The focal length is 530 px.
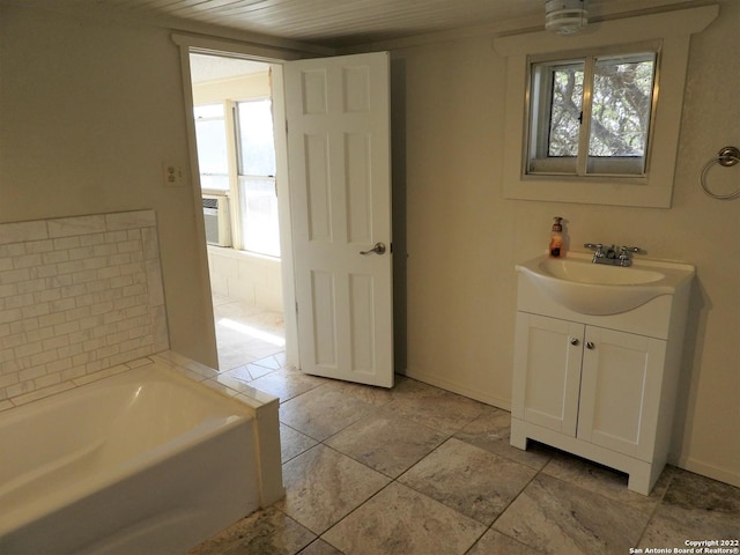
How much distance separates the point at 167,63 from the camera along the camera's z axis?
8.29ft

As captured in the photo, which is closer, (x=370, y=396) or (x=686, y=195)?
(x=686, y=195)

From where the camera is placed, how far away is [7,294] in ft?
7.16

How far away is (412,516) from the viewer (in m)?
2.15

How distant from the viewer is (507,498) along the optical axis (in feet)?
7.37

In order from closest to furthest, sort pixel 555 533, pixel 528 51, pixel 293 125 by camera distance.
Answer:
pixel 555 533, pixel 528 51, pixel 293 125

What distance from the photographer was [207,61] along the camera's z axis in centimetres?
386

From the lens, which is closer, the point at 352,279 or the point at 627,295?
the point at 627,295

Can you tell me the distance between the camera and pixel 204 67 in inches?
163

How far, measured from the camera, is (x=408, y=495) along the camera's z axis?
7.47ft

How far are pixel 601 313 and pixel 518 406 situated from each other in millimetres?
652

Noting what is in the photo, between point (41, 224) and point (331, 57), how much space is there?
5.91 ft

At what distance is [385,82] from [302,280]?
4.23 ft

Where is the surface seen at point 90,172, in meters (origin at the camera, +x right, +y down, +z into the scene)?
(-1.24, -0.47, 2.35)

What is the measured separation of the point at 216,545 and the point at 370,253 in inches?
66.3

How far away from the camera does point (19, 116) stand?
6.98ft

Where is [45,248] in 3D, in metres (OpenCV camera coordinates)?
(-1.39, -0.13, 2.26)

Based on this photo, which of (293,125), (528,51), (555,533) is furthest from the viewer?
(293,125)

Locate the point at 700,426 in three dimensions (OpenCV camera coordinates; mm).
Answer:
(1491, 671, 2383)

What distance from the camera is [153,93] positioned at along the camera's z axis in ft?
8.21

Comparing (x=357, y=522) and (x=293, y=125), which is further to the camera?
(x=293, y=125)

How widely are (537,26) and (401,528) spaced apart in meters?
2.34

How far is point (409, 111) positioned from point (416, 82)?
16 cm
